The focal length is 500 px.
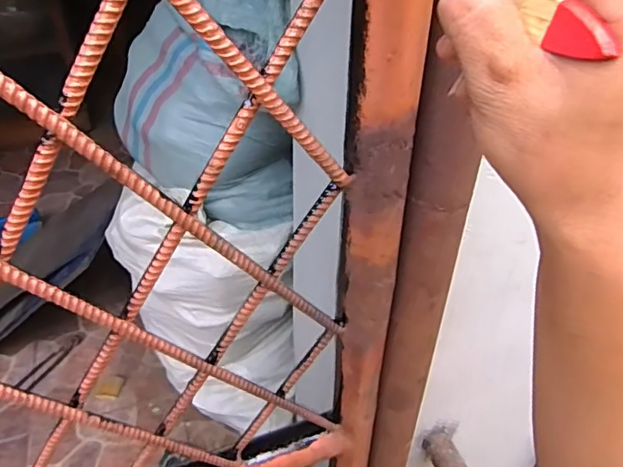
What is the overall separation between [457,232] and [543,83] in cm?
26.0

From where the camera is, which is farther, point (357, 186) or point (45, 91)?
point (45, 91)

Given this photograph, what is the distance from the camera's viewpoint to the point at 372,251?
39.9cm

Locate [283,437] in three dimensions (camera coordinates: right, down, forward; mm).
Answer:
(-32, 221, 559)

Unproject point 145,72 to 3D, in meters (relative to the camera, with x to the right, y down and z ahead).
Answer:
(-0.306, -0.296, 0.887)

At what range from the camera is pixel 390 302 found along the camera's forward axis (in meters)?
0.45

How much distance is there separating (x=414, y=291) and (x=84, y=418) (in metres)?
1.12

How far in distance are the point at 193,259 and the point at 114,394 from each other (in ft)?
1.99

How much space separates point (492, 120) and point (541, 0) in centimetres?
4.2

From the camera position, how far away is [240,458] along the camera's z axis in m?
0.54

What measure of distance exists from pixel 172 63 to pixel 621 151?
2.676 ft

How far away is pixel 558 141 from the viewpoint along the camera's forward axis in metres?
0.18

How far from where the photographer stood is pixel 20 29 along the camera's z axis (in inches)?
78.29

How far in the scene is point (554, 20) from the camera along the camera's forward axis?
0.557 feet

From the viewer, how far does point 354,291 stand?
0.43 metres

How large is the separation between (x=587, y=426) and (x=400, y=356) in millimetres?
268

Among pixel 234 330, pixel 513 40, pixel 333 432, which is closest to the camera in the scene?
pixel 513 40

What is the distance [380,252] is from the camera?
402 mm

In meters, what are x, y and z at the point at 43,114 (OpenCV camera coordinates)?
(-0.139, -0.062, 0.248)

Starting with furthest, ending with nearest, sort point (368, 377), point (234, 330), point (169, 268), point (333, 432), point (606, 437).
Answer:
point (169, 268) → point (333, 432) → point (368, 377) → point (234, 330) → point (606, 437)

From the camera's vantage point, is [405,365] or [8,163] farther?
[8,163]

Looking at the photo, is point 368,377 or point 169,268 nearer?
point 368,377

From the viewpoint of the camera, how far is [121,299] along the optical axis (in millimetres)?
1598
